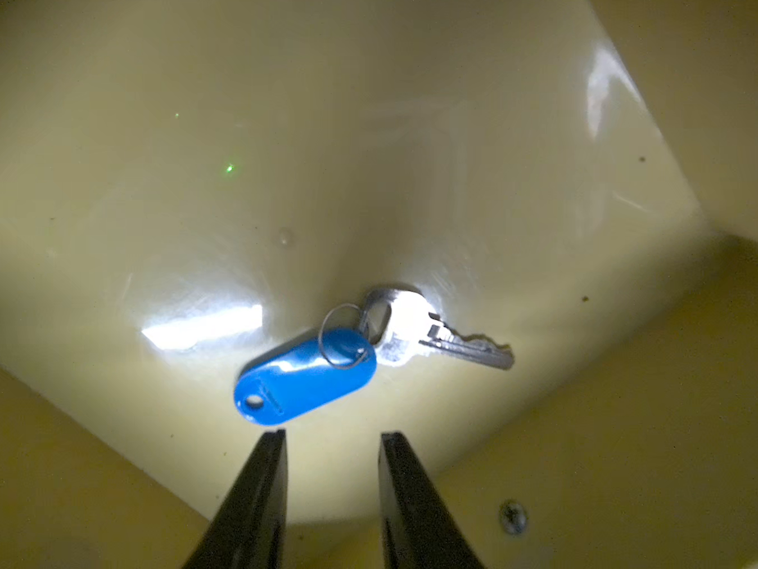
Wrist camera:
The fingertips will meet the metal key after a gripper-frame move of 23 millimeters right, 8 millimeters up and 31 millimeters forward.
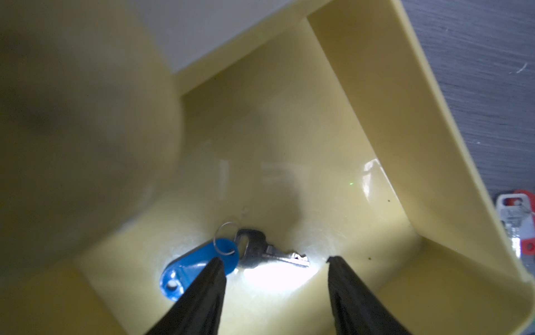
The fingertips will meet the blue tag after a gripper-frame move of 55 millimeters left, 17 millimeters down and 9 millimeters forward.
